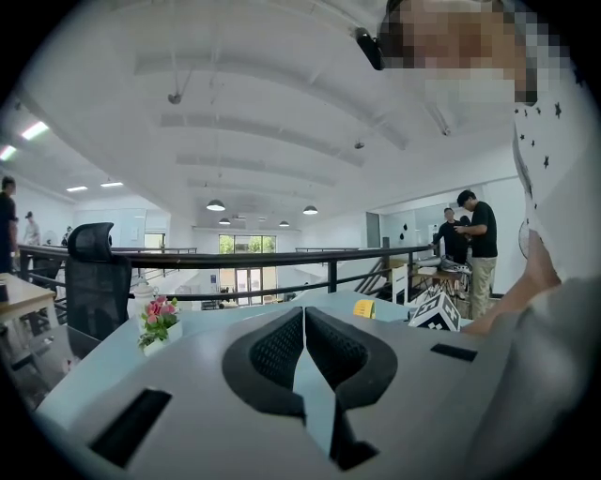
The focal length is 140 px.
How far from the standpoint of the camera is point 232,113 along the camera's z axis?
2.19 meters

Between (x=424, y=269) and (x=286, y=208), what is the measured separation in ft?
19.64

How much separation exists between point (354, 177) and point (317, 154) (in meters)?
1.69

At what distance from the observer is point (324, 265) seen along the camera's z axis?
5995mm

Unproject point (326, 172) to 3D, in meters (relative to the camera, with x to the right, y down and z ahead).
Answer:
(0.880, -2.354, 4.832)

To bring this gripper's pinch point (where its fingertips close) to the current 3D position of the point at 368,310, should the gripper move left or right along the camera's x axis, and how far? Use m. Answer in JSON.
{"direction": "right", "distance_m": 0.128}

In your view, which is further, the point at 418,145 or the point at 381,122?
the point at 418,145

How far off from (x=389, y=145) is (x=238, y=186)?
199.21 inches

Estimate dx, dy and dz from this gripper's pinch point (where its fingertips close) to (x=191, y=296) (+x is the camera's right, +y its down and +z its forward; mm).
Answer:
(-600, 262, 505)

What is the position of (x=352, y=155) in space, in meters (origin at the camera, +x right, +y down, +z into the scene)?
(1.529, -2.508, 3.808)

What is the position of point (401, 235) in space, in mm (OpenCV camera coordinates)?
(3753, -80, 4732)

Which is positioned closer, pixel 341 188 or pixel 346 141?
pixel 346 141

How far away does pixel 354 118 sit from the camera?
222.5 cm

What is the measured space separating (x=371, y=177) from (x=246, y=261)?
15.186 ft

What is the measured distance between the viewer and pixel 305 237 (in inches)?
271.67

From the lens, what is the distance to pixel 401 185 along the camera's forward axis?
3.23m

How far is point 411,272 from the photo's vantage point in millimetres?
1541

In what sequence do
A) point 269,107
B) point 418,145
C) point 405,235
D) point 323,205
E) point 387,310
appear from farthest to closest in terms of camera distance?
point 323,205 > point 405,235 > point 418,145 > point 269,107 > point 387,310

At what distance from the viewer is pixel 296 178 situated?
4.88 meters

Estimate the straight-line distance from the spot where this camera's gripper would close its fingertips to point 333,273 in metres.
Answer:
0.96

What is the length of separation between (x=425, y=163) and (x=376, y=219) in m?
2.70

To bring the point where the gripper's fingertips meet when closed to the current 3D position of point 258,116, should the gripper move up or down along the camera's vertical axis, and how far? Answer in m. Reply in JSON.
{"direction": "up", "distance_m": 2.610}

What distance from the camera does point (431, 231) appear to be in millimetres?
3758

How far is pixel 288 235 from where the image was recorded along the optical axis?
21.959 ft

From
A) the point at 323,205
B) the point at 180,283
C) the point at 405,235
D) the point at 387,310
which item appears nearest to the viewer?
the point at 387,310

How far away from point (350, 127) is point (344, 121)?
10.45 inches
